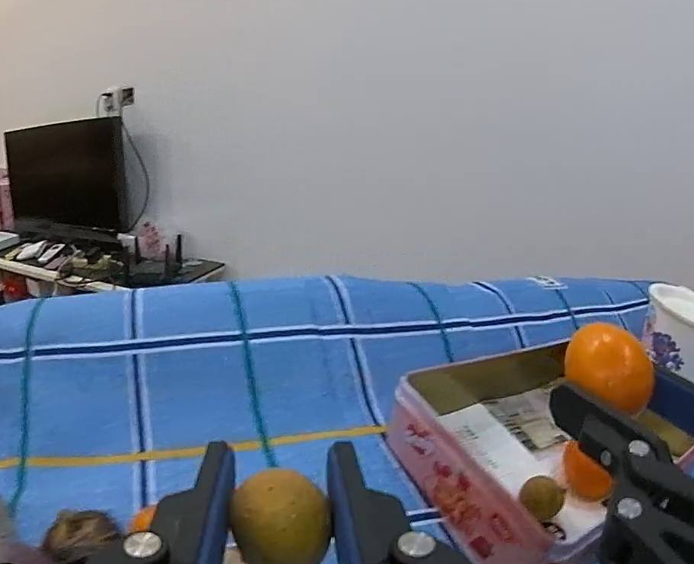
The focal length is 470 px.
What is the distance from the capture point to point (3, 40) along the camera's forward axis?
1.666 m

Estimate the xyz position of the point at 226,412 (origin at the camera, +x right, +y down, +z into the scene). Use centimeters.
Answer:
(-7.7, 8.4, 28.5)

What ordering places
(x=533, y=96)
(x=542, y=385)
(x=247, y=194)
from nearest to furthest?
(x=542, y=385)
(x=533, y=96)
(x=247, y=194)

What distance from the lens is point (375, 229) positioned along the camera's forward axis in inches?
54.87

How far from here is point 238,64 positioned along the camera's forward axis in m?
1.372

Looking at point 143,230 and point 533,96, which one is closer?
point 533,96

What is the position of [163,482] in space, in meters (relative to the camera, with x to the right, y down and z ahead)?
(-0.102, 0.112, 0.230)

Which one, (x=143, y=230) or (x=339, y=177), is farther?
(x=143, y=230)

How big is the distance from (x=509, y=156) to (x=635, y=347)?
1163 mm

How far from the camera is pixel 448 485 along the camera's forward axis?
231mm

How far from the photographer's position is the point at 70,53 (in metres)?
1.563

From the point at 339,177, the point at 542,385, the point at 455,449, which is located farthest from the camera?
the point at 339,177

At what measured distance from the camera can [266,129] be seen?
141.1 centimetres

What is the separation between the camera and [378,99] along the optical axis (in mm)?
1273

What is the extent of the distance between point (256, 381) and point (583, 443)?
0.221 meters

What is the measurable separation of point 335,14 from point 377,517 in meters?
1.427

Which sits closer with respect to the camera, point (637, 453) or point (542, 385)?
point (637, 453)

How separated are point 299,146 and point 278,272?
16.73 inches

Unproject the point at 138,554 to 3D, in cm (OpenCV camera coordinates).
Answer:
(-3.5, 4.7, 6.5)

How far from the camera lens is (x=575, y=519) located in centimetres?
22.9

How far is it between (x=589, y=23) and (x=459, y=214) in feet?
2.271

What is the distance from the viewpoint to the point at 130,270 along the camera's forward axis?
54.30 inches
